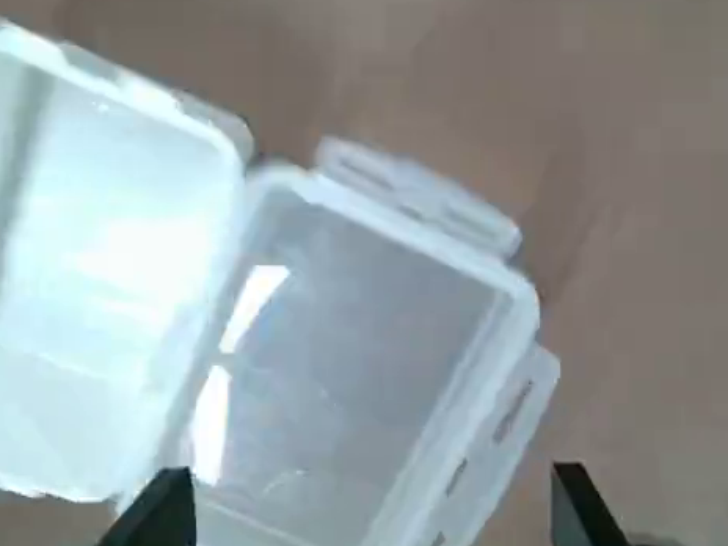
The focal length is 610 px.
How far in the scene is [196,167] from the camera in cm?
38.3

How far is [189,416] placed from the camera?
0.45m

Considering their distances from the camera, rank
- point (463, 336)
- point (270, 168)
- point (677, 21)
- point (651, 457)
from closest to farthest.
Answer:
1. point (270, 168)
2. point (677, 21)
3. point (463, 336)
4. point (651, 457)

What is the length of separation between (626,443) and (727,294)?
13.7 cm

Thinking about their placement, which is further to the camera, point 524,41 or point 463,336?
point 463,336

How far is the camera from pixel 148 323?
0.42m

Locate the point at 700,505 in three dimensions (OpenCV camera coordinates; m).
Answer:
(0.275, 0.191, 0.480)

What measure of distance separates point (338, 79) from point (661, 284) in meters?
0.26

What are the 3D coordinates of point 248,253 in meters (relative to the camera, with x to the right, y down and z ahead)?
(-0.075, -0.013, 0.405)

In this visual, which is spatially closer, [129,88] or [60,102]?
[129,88]

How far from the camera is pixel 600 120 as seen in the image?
0.38 metres

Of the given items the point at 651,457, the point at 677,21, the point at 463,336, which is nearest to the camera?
the point at 677,21

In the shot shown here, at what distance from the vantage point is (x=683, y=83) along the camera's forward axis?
1.204 feet

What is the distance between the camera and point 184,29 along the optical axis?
35.9cm

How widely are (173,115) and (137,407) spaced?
0.741 ft

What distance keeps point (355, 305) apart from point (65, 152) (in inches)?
7.99

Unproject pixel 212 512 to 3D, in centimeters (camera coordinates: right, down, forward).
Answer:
(-11.3, 18.0, 47.1)

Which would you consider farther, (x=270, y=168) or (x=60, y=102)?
(x=60, y=102)

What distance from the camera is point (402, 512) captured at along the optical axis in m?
0.48

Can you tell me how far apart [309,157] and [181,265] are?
11.0cm

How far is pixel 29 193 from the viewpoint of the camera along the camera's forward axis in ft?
1.27

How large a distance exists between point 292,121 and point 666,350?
0.31 m

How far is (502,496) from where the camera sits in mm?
474
